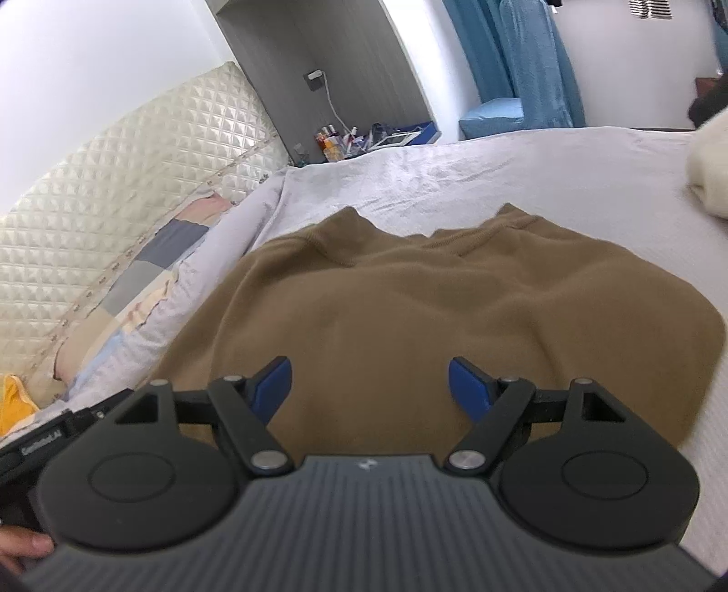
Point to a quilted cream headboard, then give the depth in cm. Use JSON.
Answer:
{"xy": [113, 182], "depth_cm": 79.3}

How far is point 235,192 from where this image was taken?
43.22 inches

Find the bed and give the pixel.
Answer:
(523, 168)

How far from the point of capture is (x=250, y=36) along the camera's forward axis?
3.485 ft

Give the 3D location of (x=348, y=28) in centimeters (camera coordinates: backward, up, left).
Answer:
(-108.6, 106.3, 9.1)

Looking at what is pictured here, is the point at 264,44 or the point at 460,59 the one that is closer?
the point at 264,44

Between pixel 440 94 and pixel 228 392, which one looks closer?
pixel 228 392

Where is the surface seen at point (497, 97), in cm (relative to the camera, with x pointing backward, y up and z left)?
(-150.4, 101.8, -67.9)

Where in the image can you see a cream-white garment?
[710,168]

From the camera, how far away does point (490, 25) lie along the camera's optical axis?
50.24 inches

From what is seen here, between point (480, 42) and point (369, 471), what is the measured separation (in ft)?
6.396

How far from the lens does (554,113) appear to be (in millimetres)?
1065

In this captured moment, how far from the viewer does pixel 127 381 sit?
44.3 centimetres

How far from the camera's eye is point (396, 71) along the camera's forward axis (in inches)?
44.83

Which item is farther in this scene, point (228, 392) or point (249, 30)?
point (249, 30)

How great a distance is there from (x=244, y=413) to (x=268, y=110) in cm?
138.4

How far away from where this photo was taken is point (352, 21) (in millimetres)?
1052

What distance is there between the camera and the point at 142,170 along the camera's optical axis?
0.855 meters

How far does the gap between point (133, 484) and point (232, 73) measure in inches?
55.53

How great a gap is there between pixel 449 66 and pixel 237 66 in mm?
958
